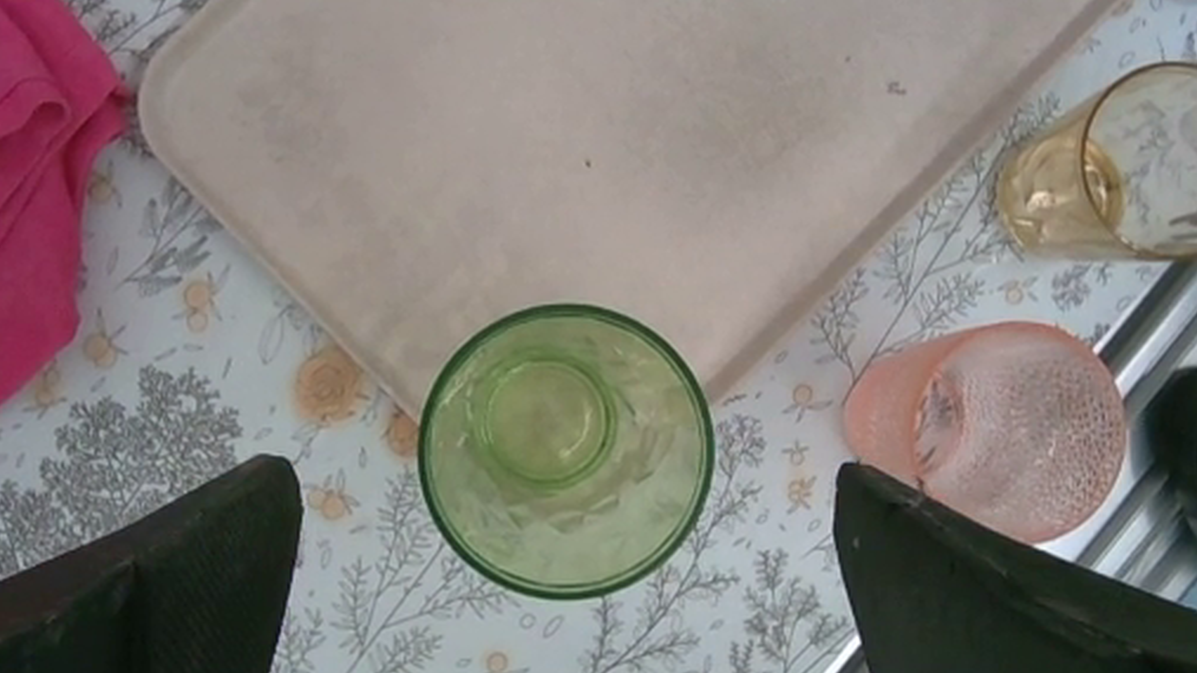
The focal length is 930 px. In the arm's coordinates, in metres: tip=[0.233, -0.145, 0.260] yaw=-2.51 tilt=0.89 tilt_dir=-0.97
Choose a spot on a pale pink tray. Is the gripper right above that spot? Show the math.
Pale pink tray: pixel (636, 55)
Going straight down, the gripper lands at: (542, 419)
Gap right in the picture: about 0.041 m
Gap up in the picture: about 0.157 m
Picture right, in the arm's axes = (cos(yaw), sin(yaw)) = (cos(-2.51), sin(-2.51)) = (-0.807, -0.590)
Picture up, in the arm's axes = (-sin(yaw), cos(yaw)) = (0.590, -0.807)
Move = gap right * picture right + gap up * picture up = 0.041 * (-0.807, -0.590) + 0.157 * (0.590, -0.807) = (0.060, -0.151) m
Target = tip + move = (0.233, -0.145) + (0.060, -0.151) = (0.293, -0.296) m
Length of the move = sqrt(0.060^2 + (-0.151)^2) = 0.162 m
Lined up (within 0.02 m)? 0.162 >= 0.02, so no
